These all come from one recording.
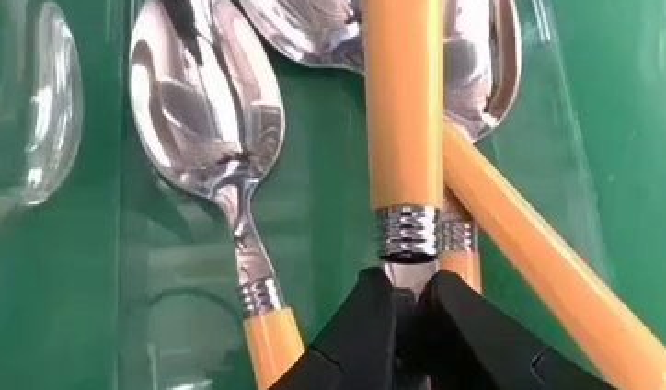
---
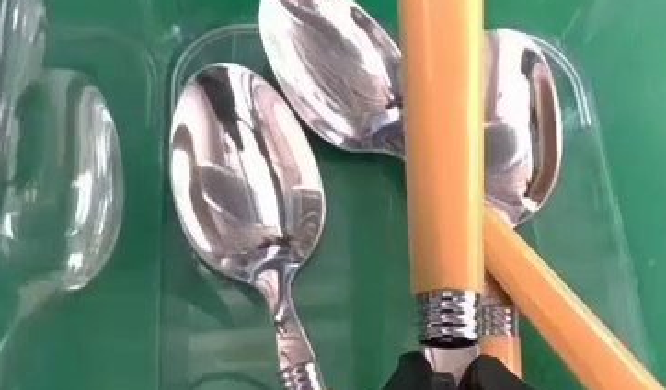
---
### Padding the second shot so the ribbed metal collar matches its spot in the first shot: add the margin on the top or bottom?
bottom

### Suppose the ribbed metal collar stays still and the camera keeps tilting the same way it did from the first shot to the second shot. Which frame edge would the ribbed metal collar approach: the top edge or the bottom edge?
the bottom edge

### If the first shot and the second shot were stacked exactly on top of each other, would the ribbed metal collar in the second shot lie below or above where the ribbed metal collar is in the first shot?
below

